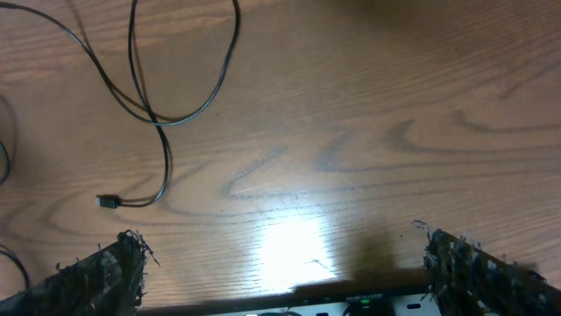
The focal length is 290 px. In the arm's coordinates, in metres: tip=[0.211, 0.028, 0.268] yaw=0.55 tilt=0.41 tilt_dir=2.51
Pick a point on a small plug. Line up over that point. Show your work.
Small plug: pixel (108, 201)
Going straight down, the gripper lands at: (314, 172)
Gap right in the picture ~ -0.303 m
Gap up in the picture ~ -0.050 m
Picture right, in the arm's axes = (cos(yaw), sin(yaw)) = (cos(0.55), sin(0.55)) = (0.853, 0.523)
Picture up, in the arm's axes = (-sin(yaw), cos(yaw)) = (-0.523, 0.853)
Move = gap right * picture right + gap up * picture up = -0.303 * (0.853, 0.523) + (-0.050) * (-0.523, 0.853) = (-0.232, -0.201) m
Target = tip + move = (0.211, 0.028) + (-0.232, -0.201) = (-0.021, -0.173) m
Distance to move = sqrt((-0.232)**2 + (-0.201)**2) = 0.307 m
Lined up to begin with (within 0.02 m)? 0.307 >= 0.02, so no
